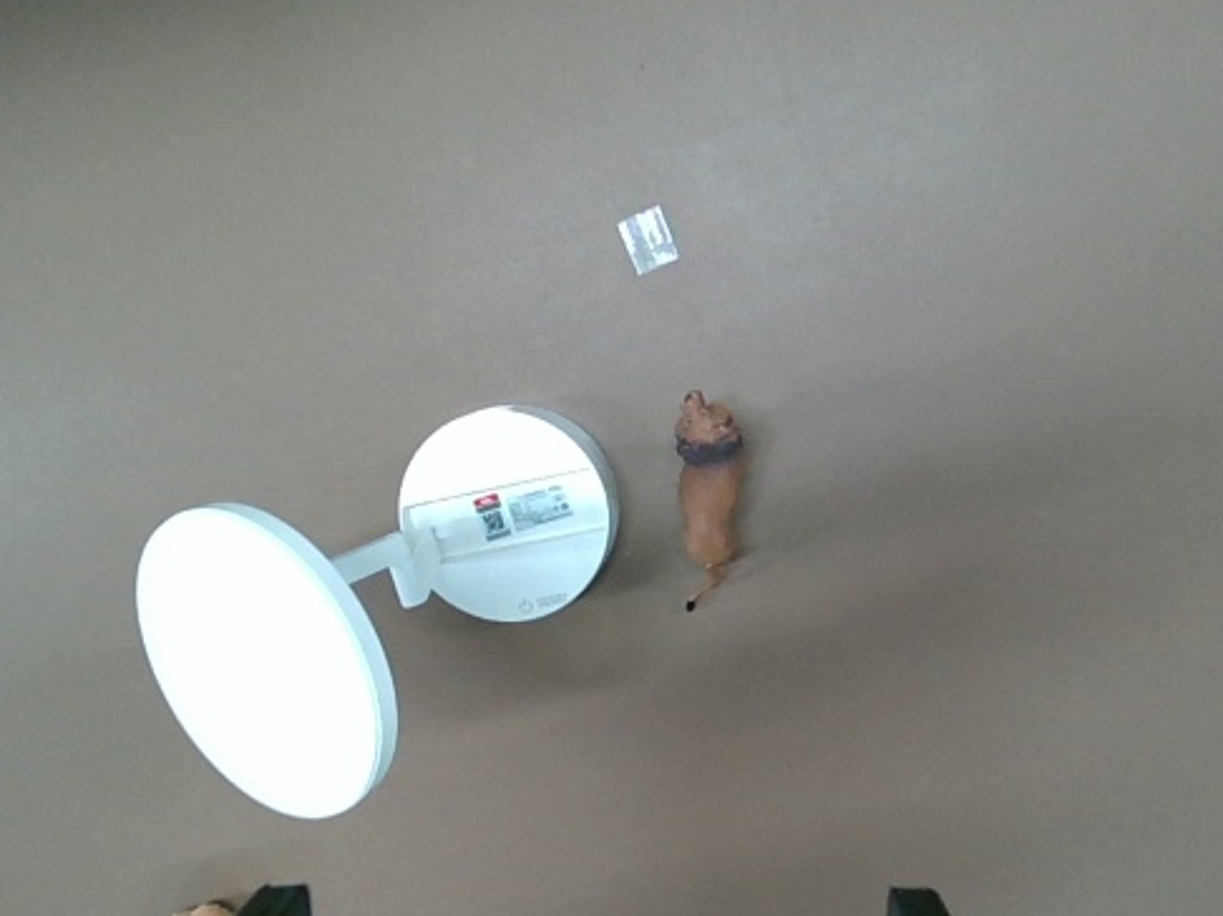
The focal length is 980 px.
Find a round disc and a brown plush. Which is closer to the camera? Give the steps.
Round disc: pixel (262, 645), depth ~ 33.0 cm
Brown plush: pixel (703, 431), depth ~ 46.7 cm
Comparison: 33.0 < 46.7
Closer to the camera: round disc
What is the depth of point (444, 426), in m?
0.553
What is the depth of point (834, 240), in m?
0.507
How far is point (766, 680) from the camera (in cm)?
56.5
